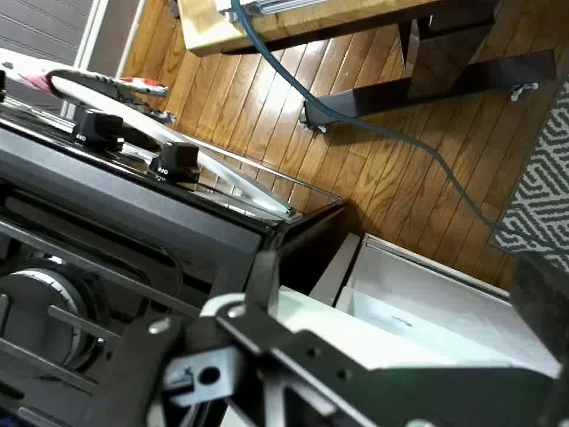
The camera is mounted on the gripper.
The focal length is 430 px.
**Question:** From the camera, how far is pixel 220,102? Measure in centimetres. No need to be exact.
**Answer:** Looks like 134 cm.

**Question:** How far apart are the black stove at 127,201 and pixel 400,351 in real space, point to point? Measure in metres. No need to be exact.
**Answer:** Looks like 0.26 m.

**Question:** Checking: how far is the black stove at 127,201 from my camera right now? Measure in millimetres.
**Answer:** It's about 364 mm away.

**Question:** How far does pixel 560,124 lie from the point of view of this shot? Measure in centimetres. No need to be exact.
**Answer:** I'd estimate 111 cm.

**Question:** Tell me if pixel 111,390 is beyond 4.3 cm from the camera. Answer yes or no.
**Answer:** Yes.

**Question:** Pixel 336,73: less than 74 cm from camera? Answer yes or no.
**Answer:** No.

